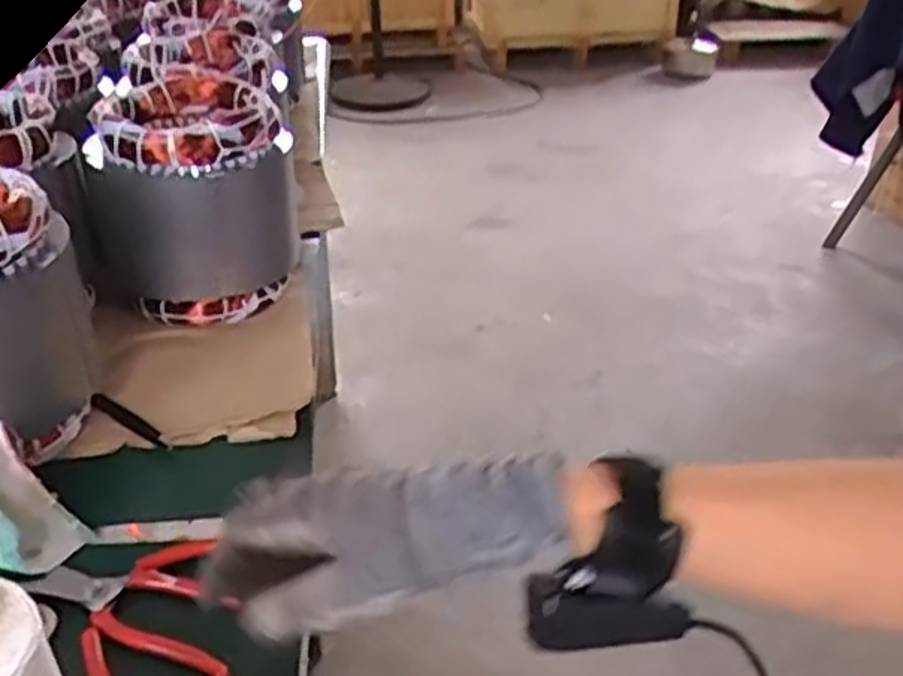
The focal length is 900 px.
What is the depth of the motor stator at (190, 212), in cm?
72.7
